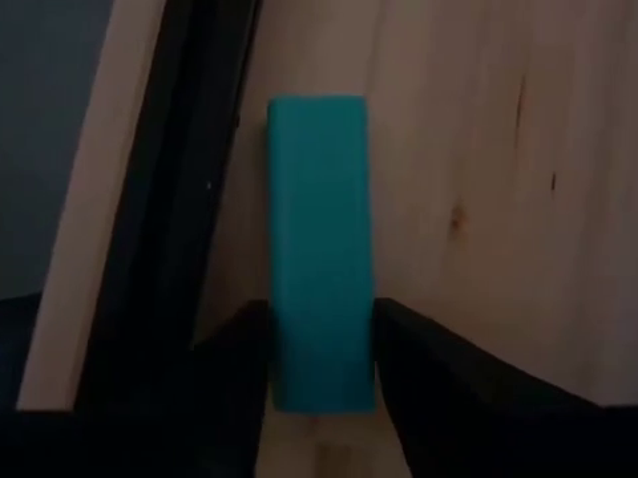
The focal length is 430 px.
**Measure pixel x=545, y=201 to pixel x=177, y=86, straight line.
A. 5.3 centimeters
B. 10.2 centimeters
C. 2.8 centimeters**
B. 10.2 centimeters

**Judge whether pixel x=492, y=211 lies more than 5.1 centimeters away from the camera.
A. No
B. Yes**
B. Yes

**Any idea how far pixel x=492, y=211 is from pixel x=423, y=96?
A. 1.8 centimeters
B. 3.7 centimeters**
B. 3.7 centimeters

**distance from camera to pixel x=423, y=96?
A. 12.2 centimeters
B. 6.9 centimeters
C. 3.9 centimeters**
A. 12.2 centimeters

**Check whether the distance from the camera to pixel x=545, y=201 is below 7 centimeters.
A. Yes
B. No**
B. No

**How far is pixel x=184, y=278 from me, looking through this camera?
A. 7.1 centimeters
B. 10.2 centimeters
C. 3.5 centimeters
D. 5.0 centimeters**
B. 10.2 centimeters

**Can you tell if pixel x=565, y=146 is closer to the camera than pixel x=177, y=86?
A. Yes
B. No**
B. No

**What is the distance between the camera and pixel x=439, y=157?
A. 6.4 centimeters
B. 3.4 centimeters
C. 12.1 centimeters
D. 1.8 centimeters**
C. 12.1 centimeters

